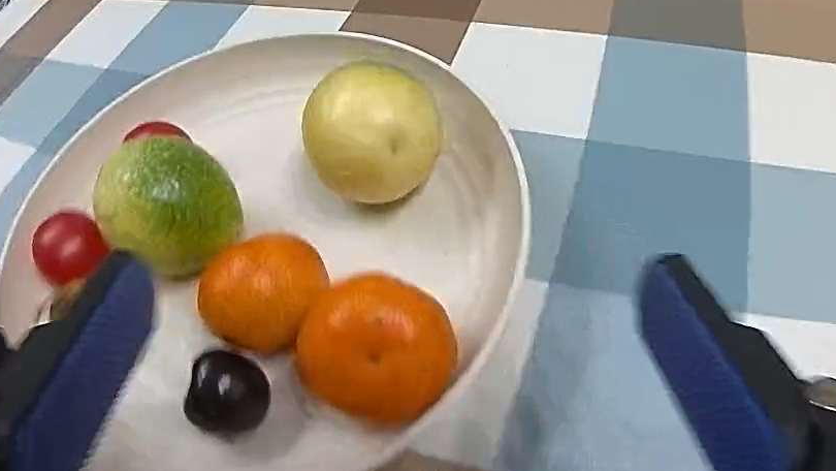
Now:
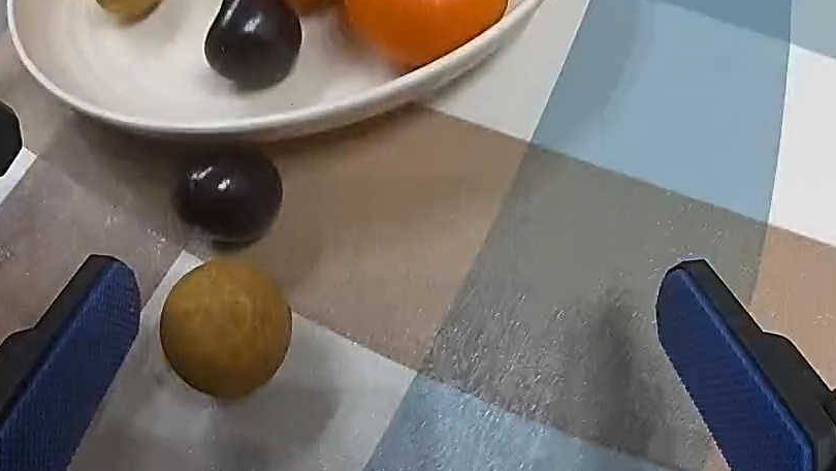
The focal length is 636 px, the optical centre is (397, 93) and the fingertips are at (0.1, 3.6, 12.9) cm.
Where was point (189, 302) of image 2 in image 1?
out of view
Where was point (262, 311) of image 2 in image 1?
out of view
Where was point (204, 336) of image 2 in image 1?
out of view
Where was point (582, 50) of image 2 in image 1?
[539, 365]
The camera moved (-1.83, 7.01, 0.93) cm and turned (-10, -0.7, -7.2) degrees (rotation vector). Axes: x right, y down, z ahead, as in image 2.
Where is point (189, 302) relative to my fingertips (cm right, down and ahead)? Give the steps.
Same point in image 1: out of view, so can't triangulate
Depth by eye: about 11.9 cm
Right of the camera: about -4.2 cm
Down from the camera: about 4.2 cm
From the fingertips = (right, down, depth) - fingertips = (-4.2, 4.2, 11.9) - (0.1, 3.6, 12.9) = (-4.3, 0.6, -1.0) cm
Between the fingers? maybe
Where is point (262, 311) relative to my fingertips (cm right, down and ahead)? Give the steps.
Same point in image 1: out of view, so can't triangulate
Depth by eye: about 12.3 cm
Right of the camera: about -2.8 cm
Down from the camera: about 4.5 cm
From the fingertips = (right, down, depth) - fingertips = (-2.8, 4.5, 12.3) - (0.1, 3.6, 12.9) = (-2.9, 0.9, -0.6) cm
Between the fingers? maybe
